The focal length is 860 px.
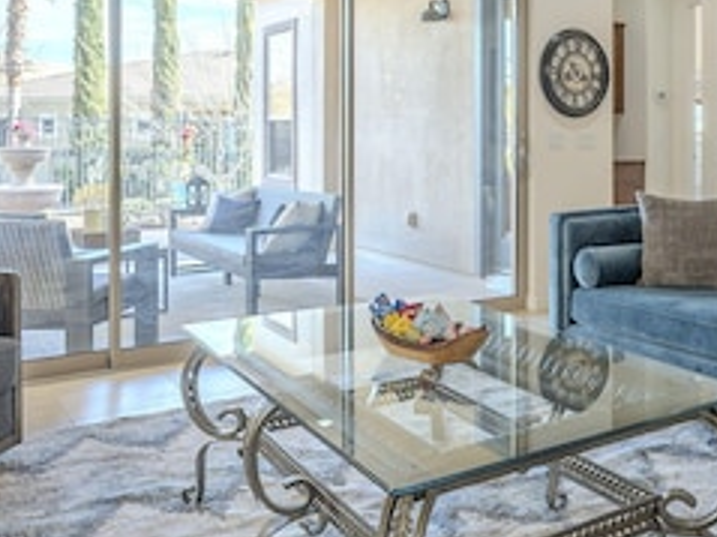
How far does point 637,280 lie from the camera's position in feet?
12.6

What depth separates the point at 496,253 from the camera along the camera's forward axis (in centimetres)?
605

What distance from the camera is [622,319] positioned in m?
3.58

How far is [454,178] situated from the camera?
6.34m

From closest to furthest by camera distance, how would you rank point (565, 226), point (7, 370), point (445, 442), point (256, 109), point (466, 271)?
1. point (445, 442)
2. point (7, 370)
3. point (565, 226)
4. point (256, 109)
5. point (466, 271)

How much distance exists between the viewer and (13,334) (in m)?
3.40

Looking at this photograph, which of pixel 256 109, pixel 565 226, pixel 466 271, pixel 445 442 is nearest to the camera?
pixel 445 442

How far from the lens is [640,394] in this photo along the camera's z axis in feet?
7.06

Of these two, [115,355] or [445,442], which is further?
[115,355]

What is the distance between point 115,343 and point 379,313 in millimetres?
2246

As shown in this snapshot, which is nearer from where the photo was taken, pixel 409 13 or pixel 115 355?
pixel 115 355

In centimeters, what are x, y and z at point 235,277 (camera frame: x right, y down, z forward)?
(-62, 2, 518)

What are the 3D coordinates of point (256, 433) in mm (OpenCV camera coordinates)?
(-224, 400, 2403)

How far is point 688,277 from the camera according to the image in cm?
365

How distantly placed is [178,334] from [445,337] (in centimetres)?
265

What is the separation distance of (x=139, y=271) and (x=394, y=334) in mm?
2484

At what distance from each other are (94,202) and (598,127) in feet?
9.75

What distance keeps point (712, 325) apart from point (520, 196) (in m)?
2.47

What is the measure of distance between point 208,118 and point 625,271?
2368mm

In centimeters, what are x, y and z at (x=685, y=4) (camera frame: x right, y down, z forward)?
(282, -230, 696)

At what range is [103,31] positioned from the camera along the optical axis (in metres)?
4.52

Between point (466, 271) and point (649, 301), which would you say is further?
point (466, 271)

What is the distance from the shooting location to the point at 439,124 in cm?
648
